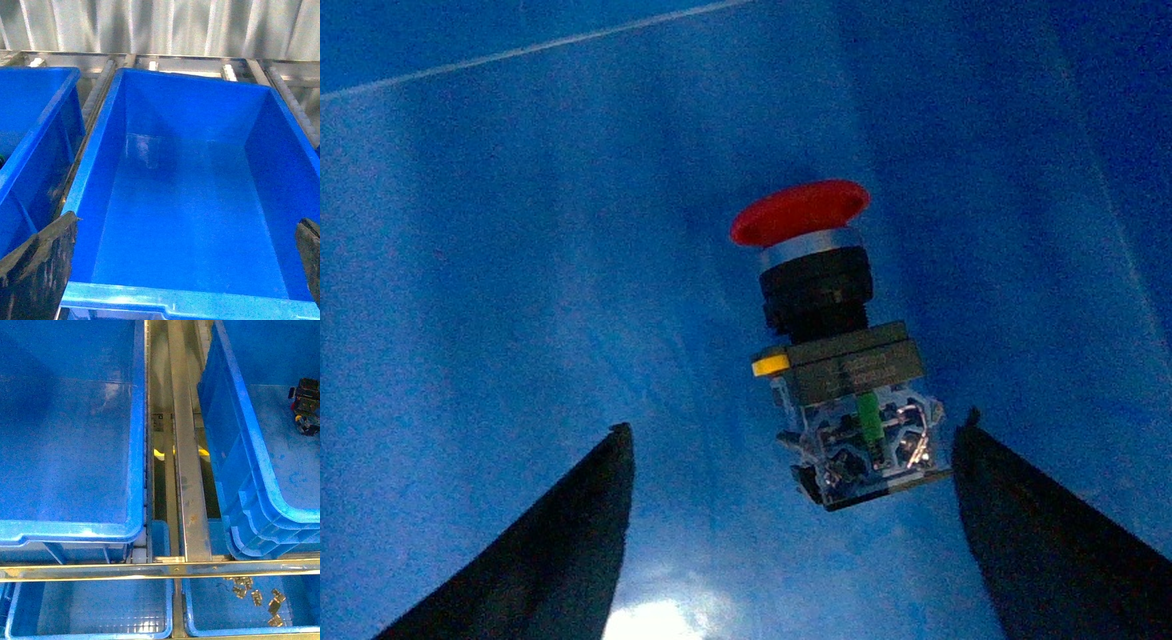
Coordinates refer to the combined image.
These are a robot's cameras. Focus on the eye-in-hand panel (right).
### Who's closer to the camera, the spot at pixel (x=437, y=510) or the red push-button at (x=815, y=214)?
The red push-button at (x=815, y=214) is nearer the lens.

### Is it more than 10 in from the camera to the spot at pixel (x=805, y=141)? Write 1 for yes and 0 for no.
0

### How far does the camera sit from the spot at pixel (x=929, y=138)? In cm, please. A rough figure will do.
Roughly 19 cm from the viewpoint.

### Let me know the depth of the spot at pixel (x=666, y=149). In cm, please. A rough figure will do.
Approximately 19 cm.

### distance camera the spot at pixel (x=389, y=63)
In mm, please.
That's 192 mm.

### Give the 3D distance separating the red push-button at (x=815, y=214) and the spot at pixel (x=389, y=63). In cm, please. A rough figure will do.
Roughly 17 cm in a straight line.

